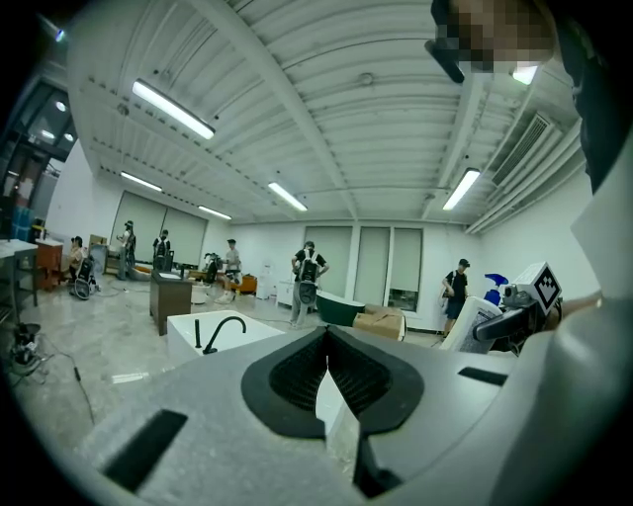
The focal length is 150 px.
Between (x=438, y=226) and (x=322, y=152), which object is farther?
(x=438, y=226)

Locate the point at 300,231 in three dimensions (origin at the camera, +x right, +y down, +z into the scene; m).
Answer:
(-0.616, -0.662, 4.535)

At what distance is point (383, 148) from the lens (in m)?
1.68

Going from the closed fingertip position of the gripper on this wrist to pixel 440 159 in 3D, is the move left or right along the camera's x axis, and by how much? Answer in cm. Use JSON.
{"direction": "right", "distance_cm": 167.2}

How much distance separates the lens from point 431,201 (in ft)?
7.37

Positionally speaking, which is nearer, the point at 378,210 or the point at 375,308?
the point at 375,308

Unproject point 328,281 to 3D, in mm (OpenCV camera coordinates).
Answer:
(240, 779, 4093)

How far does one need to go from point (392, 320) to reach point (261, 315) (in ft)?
8.29

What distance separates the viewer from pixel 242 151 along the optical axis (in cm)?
196.5

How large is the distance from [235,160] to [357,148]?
205.1 centimetres

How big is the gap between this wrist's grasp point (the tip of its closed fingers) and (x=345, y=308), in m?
3.19

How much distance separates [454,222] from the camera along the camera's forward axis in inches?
111.62

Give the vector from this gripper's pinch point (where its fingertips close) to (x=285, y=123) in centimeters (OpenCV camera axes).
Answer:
(-43.4, -164.9, 134.9)

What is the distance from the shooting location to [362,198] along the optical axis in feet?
10.22

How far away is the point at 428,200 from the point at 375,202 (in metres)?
1.16

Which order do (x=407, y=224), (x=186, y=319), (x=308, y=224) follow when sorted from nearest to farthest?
(x=186, y=319) < (x=407, y=224) < (x=308, y=224)

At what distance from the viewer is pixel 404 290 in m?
3.37

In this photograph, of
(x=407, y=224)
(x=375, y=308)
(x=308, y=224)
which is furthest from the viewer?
(x=308, y=224)

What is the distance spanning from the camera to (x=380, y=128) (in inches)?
54.39

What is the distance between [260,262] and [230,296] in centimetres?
166.0

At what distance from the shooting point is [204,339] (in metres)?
0.82

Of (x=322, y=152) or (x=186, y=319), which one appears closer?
(x=186, y=319)

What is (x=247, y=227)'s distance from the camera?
5361 mm

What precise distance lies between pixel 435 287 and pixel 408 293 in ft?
2.23

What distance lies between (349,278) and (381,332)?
1916 mm

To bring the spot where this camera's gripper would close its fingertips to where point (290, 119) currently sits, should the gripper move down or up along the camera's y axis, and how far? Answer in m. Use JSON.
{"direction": "up", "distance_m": 1.645}

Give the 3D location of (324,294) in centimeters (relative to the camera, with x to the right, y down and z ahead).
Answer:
(11.2, 98.4, 351.1)
